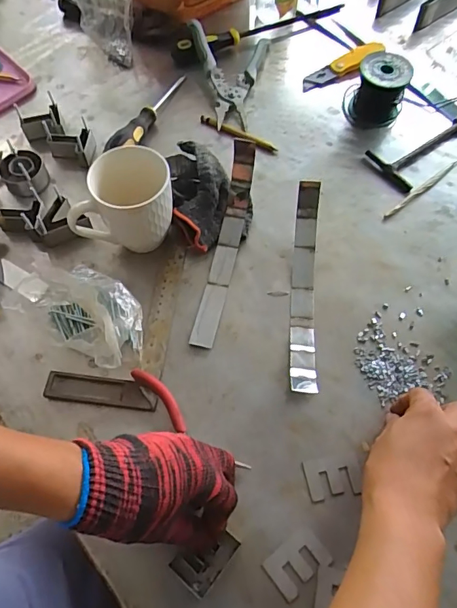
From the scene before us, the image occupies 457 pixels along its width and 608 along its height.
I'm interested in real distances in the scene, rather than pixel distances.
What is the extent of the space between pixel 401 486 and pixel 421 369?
0.598 feet

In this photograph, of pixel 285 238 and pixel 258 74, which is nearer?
pixel 285 238

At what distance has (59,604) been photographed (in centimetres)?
41.7

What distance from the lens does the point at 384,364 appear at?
1.605 ft

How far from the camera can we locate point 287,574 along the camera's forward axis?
40.3 centimetres

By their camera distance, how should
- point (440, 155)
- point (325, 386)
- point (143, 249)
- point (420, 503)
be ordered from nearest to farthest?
1. point (420, 503)
2. point (325, 386)
3. point (143, 249)
4. point (440, 155)

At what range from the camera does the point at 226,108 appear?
0.662m

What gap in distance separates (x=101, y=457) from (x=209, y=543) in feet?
0.421

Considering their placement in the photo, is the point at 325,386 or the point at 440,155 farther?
the point at 440,155

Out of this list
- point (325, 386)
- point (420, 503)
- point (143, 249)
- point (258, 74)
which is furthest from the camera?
point (258, 74)

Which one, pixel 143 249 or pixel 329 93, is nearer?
pixel 143 249

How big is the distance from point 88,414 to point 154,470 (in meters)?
0.163

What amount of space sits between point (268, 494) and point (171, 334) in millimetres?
192

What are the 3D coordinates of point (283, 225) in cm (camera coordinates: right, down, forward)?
(6.8, -9.7, 56.8)

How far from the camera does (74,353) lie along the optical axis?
496 mm

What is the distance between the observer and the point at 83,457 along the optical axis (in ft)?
1.069

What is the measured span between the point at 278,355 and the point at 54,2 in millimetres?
720

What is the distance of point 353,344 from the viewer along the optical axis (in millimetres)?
501

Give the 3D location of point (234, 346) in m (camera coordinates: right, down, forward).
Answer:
(0.006, 0.047, 0.500)

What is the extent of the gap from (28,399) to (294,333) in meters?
0.288

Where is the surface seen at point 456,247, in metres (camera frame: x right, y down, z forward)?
(0.278, -0.069, 0.560)

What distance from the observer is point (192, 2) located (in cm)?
74.1

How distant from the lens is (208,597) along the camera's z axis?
399 mm
